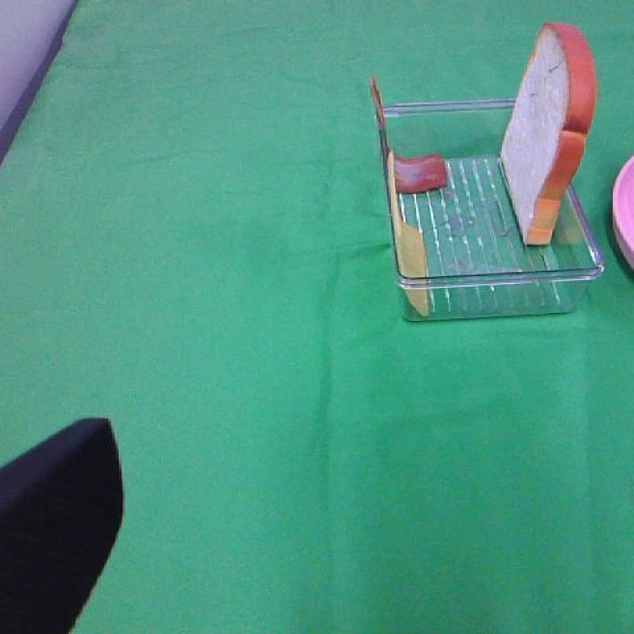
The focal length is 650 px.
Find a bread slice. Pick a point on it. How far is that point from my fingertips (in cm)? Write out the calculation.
Where the fingertips would meet: at (377, 459), depth ≈ 12.1 cm
Bread slice: at (543, 145), depth ≈ 44.5 cm
Ahead = object depth − fingertip depth = 44.5 − 12.1 = 32.4 cm
Right of the fingertips ≈ 11.3 cm
Down from the fingertips ≈ -12.8 cm
Total distance = √(ahead² + right² + down²) = √(32.4² + 11.3² + (-12.8)²) = 36.6 cm
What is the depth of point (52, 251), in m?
0.487
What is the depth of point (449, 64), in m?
0.654
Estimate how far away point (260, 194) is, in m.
0.529
